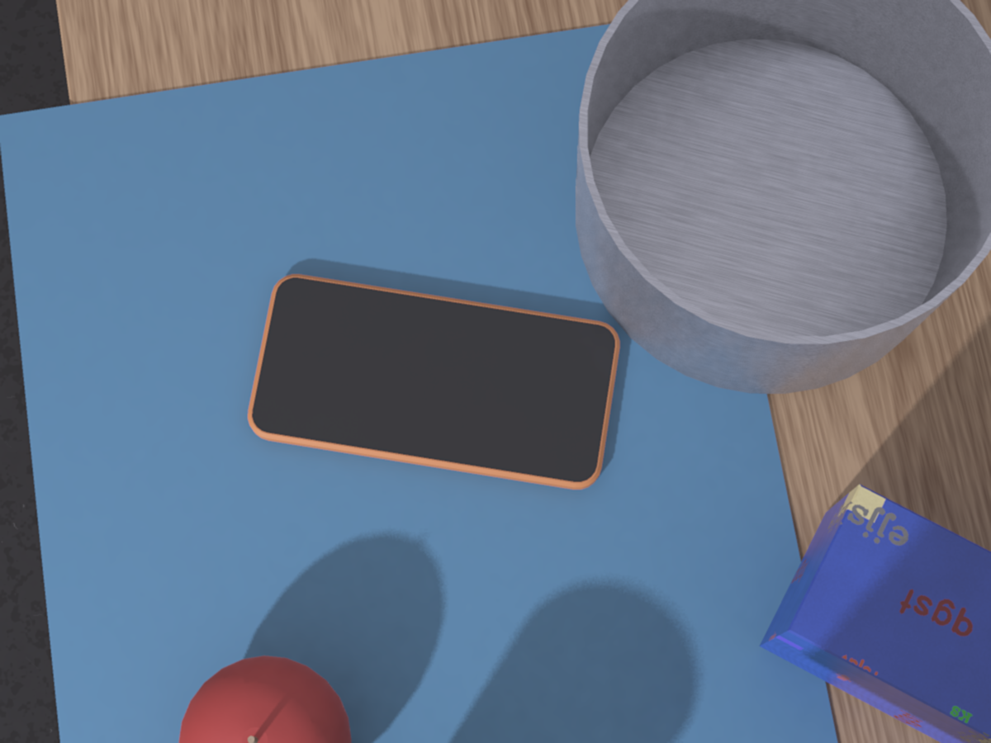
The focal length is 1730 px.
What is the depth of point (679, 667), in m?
0.71
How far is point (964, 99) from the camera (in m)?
0.71
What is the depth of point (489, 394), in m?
0.73
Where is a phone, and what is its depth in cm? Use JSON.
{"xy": [435, 381], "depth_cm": 73.3}
